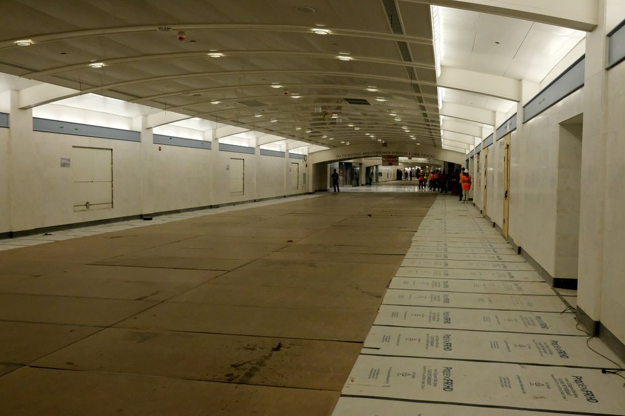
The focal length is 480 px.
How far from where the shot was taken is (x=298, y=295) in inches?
252

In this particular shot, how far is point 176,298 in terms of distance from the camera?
6273 millimetres

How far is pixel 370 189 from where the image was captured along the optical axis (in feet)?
154

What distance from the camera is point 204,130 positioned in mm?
22438

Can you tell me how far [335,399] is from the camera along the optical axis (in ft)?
11.2

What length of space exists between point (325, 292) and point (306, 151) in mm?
31945

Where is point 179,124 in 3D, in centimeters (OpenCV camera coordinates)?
(-561, -351, 2036)

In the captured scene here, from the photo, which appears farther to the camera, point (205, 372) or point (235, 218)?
point (235, 218)

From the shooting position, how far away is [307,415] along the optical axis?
3178 mm

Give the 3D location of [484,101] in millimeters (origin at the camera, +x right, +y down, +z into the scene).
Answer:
(4895, -3030, 13773)

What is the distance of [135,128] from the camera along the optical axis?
17391 millimetres

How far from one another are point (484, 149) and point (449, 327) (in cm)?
1537

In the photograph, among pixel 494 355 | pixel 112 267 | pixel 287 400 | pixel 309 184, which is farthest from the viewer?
pixel 309 184

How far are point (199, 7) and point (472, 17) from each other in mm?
4132

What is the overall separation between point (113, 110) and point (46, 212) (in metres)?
4.39

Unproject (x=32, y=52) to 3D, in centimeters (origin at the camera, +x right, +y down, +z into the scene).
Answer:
(-551, -307, 953)

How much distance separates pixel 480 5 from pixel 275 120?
1675 cm

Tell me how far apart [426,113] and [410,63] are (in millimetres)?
8032

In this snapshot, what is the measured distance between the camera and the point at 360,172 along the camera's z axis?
205ft

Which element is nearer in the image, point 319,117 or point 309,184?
point 319,117

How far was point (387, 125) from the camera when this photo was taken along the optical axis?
24.2 m

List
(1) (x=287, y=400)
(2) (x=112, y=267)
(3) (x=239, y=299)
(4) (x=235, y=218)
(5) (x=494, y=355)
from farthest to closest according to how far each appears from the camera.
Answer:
(4) (x=235, y=218), (2) (x=112, y=267), (3) (x=239, y=299), (5) (x=494, y=355), (1) (x=287, y=400)

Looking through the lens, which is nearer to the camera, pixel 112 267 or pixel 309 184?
pixel 112 267
